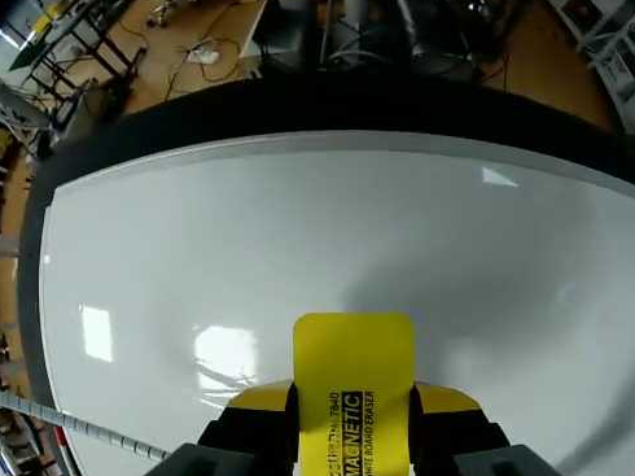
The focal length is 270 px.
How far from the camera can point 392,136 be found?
177 mm

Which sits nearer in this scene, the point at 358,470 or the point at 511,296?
the point at 358,470

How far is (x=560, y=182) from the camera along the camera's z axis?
15.5 cm

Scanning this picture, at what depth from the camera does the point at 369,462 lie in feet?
0.25

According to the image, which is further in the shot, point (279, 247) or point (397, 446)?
point (279, 247)

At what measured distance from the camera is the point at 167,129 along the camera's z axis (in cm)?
21.0

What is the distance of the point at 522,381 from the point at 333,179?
19.8 centimetres

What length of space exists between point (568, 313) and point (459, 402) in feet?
0.52

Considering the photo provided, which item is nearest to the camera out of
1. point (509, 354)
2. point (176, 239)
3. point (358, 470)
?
point (358, 470)

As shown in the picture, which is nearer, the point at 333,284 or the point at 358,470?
the point at 358,470

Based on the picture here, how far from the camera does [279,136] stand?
0.618 feet

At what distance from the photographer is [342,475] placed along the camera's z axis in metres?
0.07

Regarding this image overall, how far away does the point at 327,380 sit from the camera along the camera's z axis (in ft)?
0.29

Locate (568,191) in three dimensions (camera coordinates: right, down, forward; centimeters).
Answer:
(20.3, -4.7, 15.3)

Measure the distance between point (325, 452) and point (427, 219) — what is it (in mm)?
143

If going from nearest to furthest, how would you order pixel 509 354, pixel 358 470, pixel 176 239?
pixel 358 470 → pixel 509 354 → pixel 176 239

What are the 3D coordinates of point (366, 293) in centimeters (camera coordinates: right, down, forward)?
(2.9, 3.4, 16.1)

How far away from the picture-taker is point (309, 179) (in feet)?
0.59

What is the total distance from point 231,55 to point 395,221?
1.53 meters

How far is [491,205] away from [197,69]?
1625 mm

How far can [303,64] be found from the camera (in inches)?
31.23

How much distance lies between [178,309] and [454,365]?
0.636ft

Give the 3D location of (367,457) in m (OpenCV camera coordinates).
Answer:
(0.016, 0.081, 0.077)
